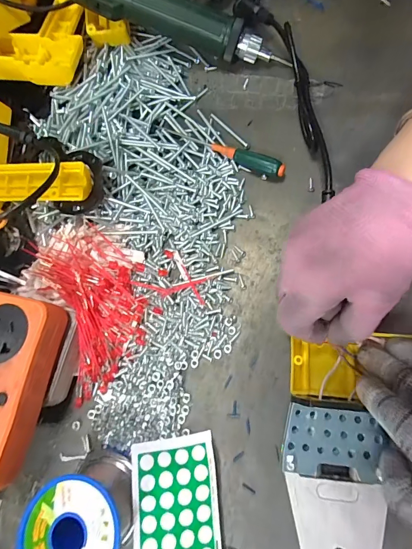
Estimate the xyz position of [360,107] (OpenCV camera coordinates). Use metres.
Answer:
(0.156, -0.170, 0.324)

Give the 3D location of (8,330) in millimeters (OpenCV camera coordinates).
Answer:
(-145, 39, 264)

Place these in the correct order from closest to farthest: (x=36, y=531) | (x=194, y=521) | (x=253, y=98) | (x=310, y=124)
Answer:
(x=36, y=531) → (x=194, y=521) → (x=310, y=124) → (x=253, y=98)

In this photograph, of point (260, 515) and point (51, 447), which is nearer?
point (260, 515)

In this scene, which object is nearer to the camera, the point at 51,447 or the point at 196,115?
the point at 51,447

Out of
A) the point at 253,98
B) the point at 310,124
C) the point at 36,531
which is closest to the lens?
the point at 36,531

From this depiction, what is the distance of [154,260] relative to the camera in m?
0.324

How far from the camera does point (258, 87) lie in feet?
1.138

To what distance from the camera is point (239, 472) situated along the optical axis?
11.19 inches

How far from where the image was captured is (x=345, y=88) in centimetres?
32.8

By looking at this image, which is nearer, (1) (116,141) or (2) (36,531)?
(2) (36,531)

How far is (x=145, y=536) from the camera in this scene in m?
0.264

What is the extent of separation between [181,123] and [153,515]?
34.3 centimetres

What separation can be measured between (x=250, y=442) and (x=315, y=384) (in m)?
0.069

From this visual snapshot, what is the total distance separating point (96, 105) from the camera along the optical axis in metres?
0.345

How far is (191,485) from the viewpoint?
273mm

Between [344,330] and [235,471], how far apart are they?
14.2cm

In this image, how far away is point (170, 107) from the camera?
35.3cm

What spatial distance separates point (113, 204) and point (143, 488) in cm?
23.2

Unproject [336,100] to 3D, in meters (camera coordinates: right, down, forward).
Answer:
(0.135, -0.180, 0.329)

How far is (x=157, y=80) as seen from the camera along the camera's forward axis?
0.361 m

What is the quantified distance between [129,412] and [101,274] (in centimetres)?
11.7

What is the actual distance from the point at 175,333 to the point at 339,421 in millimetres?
142
